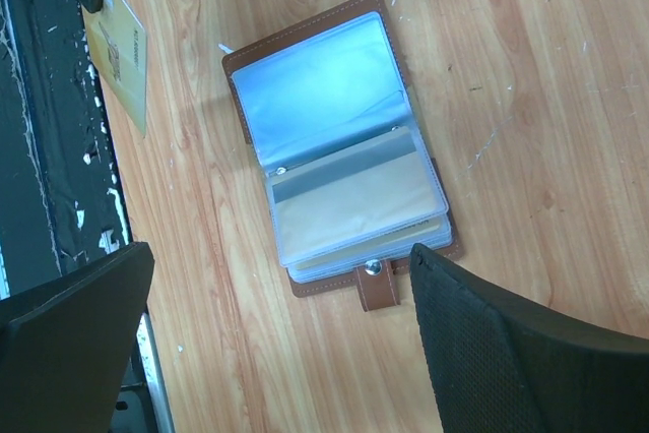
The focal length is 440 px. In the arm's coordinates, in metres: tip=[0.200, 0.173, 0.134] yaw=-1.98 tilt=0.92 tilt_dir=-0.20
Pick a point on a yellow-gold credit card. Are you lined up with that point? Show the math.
Yellow-gold credit card: pixel (112, 25)
Going straight down, the gripper lands at: (324, 237)
Gap right in the image ≈ -0.076 m
Gap up in the image ≈ 0.091 m
Image right, in the arm's axes = (cos(yaw), sin(yaw)) = (cos(-1.98), sin(-1.98)) = (-0.398, -0.917)
Image up, in the arm's axes = (-sin(yaw), cos(yaw)) = (0.917, -0.398)
Move = gap right * image right + gap up * image up = -0.076 * (-0.398, -0.917) + 0.091 * (0.917, -0.398) = (0.114, 0.033) m
New position = tip + move = (0.200, 0.173) + (0.114, 0.033) = (0.314, 0.206) m
Length of the move = sqrt(0.114^2 + 0.033^2) = 0.119 m
Lined up (within 0.02 m)? 0.119 >= 0.02, so no
